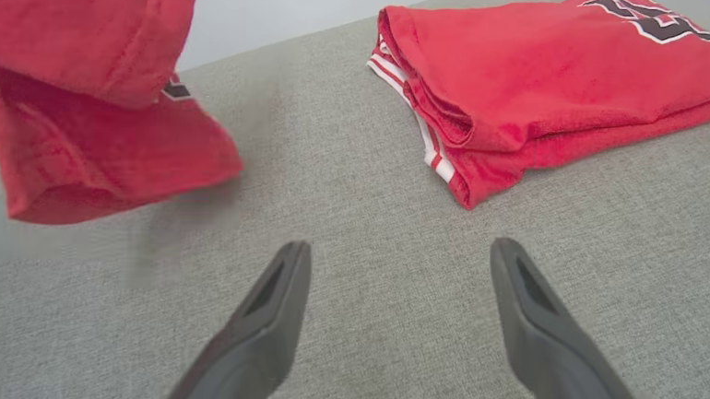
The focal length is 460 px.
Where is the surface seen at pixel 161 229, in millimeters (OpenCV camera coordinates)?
(-104, 17, 260)

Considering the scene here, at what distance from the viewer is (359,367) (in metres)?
0.178

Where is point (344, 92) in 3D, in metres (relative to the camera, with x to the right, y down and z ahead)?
(-0.006, -0.074, 0.327)

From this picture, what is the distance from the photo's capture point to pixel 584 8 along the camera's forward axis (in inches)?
11.56

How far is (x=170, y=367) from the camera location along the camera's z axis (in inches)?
7.84

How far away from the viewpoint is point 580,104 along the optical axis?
0.745 feet

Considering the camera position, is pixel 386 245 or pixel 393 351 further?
pixel 386 245

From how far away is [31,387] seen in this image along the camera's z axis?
0.209m

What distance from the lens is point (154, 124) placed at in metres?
0.224

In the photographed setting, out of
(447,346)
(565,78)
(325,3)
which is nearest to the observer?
(447,346)

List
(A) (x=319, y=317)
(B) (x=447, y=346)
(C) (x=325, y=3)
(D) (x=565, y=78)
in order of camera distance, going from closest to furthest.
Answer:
(B) (x=447, y=346)
(A) (x=319, y=317)
(D) (x=565, y=78)
(C) (x=325, y=3)

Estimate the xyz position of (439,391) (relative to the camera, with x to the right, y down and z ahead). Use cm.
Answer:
(3.2, 7.4, 16.4)

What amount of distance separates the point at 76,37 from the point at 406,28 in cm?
19.1

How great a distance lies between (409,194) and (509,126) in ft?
0.198

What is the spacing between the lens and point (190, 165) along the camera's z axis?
0.773ft

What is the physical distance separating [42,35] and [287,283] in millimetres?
141

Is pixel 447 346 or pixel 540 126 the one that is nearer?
pixel 447 346

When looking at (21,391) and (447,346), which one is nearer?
(447,346)

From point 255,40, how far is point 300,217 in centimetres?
44.8

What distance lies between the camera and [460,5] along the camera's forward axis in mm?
435

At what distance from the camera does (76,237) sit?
0.272 metres

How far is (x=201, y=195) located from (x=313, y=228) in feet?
0.259

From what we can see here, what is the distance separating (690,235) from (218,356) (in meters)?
0.200
